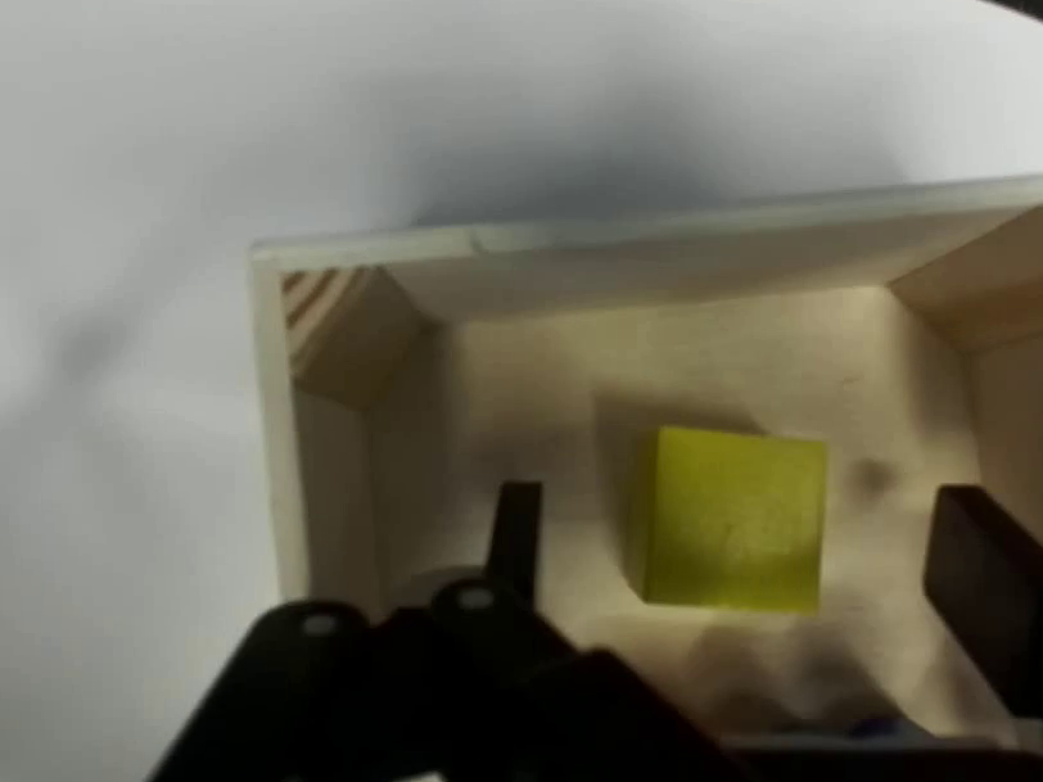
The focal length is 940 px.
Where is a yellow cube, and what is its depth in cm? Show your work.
Pixel: (728, 493)
Edge pixels: (721, 607), (734, 434)
Size in the image = √((734 - 721)² + (607 - 434)²) = 173 px
Actual size ≈ 3.0 cm
Depth = focal length · actual size / size in the image = 940 · 3.0 / 173 = 16.3 cm
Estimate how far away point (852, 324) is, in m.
0.194
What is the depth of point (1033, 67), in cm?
20.0
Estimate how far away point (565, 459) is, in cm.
19.0
